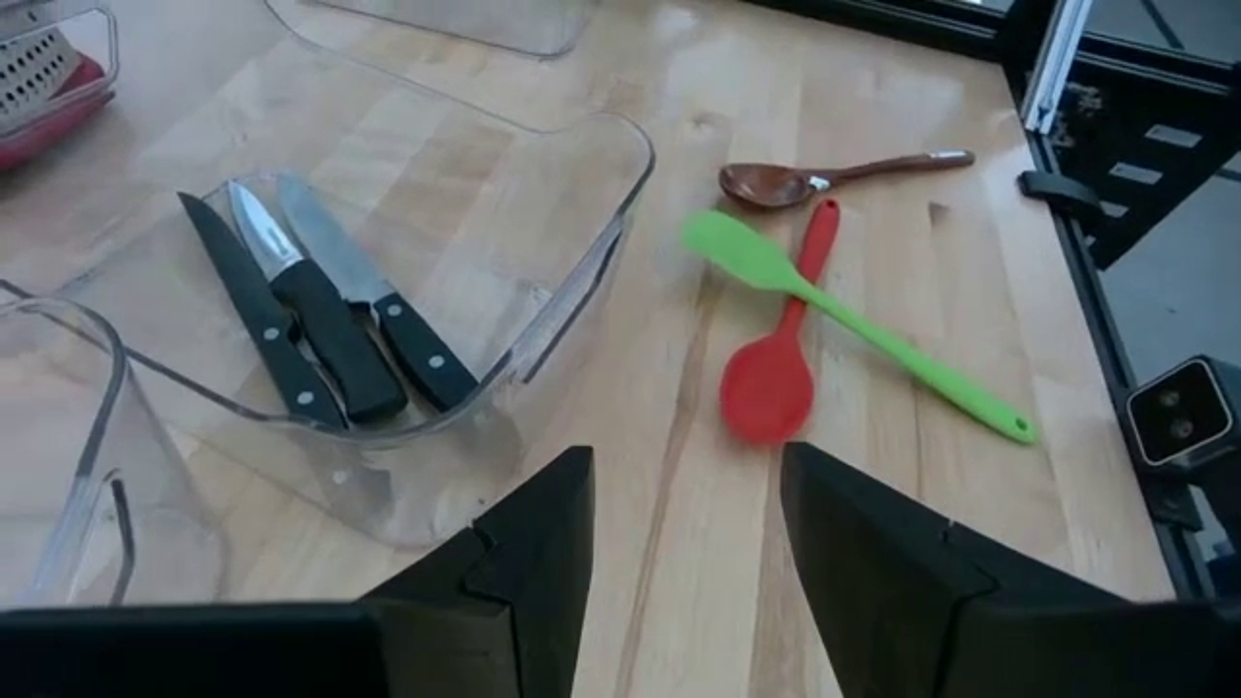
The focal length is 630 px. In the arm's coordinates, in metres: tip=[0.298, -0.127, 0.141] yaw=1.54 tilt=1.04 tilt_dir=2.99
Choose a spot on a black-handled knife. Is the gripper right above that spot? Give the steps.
Black-handled knife: pixel (268, 322)
Going straight down, the gripper lands at: (578, 658)
Offset right in the image ≈ -0.141 m
Offset up in the image ≈ 0.126 m
Image right, in the arm's axes = (cos(yaw), sin(yaw)) = (cos(1.54), sin(1.54)) = (0.031, 1.000)
Image up, in the arm's axes = (-sin(yaw), cos(yaw)) = (-1.000, 0.031)
Move = offset right × image right + offset up × image up = -0.141 × (0.031, 1.000) + 0.126 × (-1.000, 0.031) = (-0.130, -0.137) m
New position = tip + move = (0.298, -0.127) + (-0.130, -0.137) = (0.168, -0.264) m
Length of the move = √((-0.130)² + (-0.137)²) = 0.189 m
Lined up (within 0.02 m)? 0.189 ≥ 0.02, so no
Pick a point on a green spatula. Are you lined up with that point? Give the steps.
Green spatula: pixel (722, 239)
Going straight down, the gripper lands at: (578, 658)
Offset right in the image ≈ 0.061 m
Offset up in the image ≈ 0.199 m
Image right, in the arm's axes = (cos(yaw), sin(yaw)) = (cos(1.54), sin(1.54)) = (0.031, 1.000)
Image up, in the arm's axes = (-sin(yaw), cos(yaw)) = (-1.000, 0.031)
Move = offset right × image right + offset up × image up = 0.061 × (0.031, 1.000) + 0.199 × (-1.000, 0.031) = (-0.197, 0.067) m
New position = tip + move = (0.298, -0.127) + (-0.197, 0.067) = (0.101, -0.060) m
Length of the move = √((-0.197)² + 0.067²) = 0.208 m
Lined up (within 0.02 m)? 0.208 ≥ 0.02, so no
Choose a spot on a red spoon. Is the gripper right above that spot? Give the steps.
Red spoon: pixel (768, 380)
Going straight down, the gripper lands at: (578, 658)
Offset right in the image ≈ 0.077 m
Offset up in the image ≈ 0.115 m
Image right, in the arm's axes = (cos(yaw), sin(yaw)) = (cos(1.54), sin(1.54)) = (0.031, 1.000)
Image up, in the arm's axes = (-sin(yaw), cos(yaw)) = (-1.000, 0.031)
Move = offset right × image right + offset up × image up = 0.077 × (0.031, 1.000) + 0.115 × (-1.000, 0.031) = (-0.113, 0.081) m
New position = tip + move = (0.298, -0.127) + (-0.113, 0.081) = (0.185, -0.046) m
Length of the move = √((-0.113)² + 0.081²) = 0.139 m
Lined up (within 0.02 m)? 0.139 ≥ 0.02, so no
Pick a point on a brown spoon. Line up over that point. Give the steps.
Brown spoon: pixel (764, 185)
Going straight down, the gripper lands at: (578, 658)
Offset right in the image ≈ 0.097 m
Offset up in the image ≈ 0.264 m
Image right, in the arm's axes = (cos(yaw), sin(yaw)) = (cos(1.54), sin(1.54)) = (0.031, 1.000)
Image up, in the arm's axes = (-sin(yaw), cos(yaw)) = (-1.000, 0.031)
Move = offset right × image right + offset up × image up = 0.097 × (0.031, 1.000) + 0.264 × (-1.000, 0.031) = (-0.261, 0.105) m
New position = tip + move = (0.298, -0.127) + (-0.261, 0.105) = (0.037, -0.022) m
Length of the move = √((-0.261)² + 0.105²) = 0.281 m
Lined up to begin with (within 0.02 m)? 0.281 ≥ 0.02, so no
